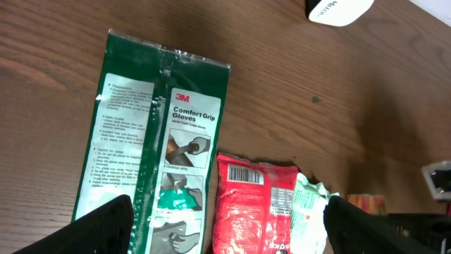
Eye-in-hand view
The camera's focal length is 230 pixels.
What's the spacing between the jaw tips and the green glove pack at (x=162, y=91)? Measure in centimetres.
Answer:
19.0 cm
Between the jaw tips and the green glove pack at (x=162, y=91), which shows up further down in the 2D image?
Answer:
the jaw tips
